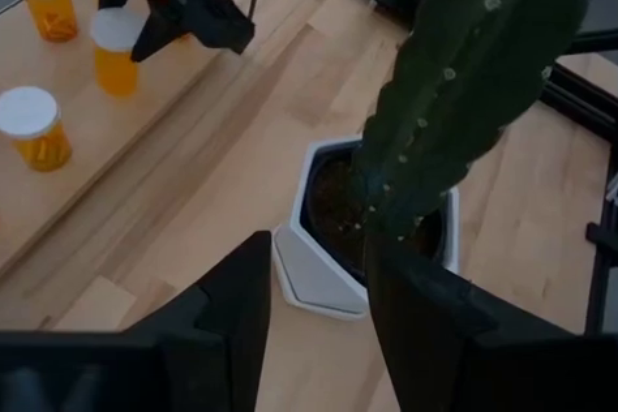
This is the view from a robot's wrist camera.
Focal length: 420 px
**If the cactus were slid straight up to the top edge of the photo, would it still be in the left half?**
no

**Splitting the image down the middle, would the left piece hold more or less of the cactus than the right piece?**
less

